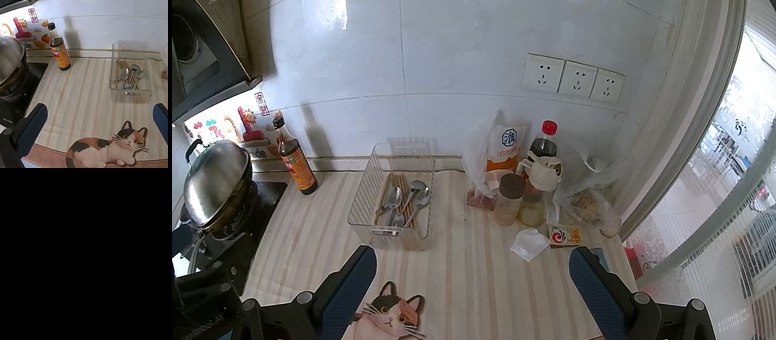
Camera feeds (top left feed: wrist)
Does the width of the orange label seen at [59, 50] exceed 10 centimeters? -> no
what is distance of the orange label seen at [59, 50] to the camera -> 52.2 centimeters
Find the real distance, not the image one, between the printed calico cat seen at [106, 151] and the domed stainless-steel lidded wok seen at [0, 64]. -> 50.4 centimeters
